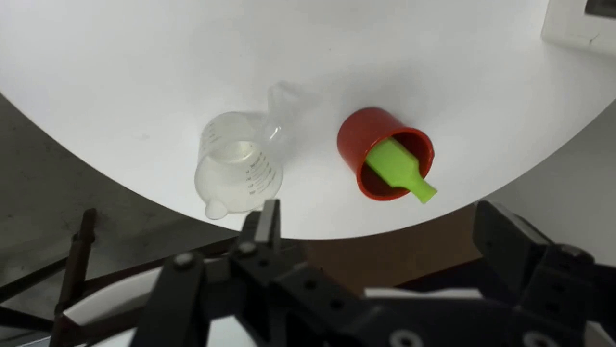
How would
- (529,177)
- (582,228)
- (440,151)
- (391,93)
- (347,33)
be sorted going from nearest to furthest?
(347,33), (391,93), (440,151), (582,228), (529,177)

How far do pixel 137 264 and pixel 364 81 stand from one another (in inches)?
53.58

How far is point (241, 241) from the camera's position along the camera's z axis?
12.1 cm

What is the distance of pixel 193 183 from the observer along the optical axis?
0.418m

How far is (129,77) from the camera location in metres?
0.341

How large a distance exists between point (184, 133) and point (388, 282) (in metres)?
0.746

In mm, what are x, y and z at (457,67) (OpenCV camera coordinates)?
(184, -134, 442)

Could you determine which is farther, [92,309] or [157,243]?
[157,243]

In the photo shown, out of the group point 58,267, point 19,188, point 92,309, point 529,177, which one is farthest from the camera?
point 58,267

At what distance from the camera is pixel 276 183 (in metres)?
0.426

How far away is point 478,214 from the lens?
158 millimetres

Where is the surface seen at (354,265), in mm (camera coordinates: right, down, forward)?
(128, 259, 1015)

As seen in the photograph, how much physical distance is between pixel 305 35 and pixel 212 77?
0.105 meters

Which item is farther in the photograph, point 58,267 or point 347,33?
point 58,267

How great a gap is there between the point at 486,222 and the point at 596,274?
0.042 m

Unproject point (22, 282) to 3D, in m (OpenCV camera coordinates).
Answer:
(-0.959, 0.358, 1.183)

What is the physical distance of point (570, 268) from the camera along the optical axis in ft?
0.354

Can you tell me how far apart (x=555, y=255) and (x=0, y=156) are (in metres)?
1.414

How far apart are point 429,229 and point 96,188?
3.705 feet

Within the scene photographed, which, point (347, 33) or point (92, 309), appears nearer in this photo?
point (347, 33)

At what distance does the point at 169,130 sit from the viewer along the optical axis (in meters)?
0.379

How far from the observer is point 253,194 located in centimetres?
39.9

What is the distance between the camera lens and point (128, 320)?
37.94 inches
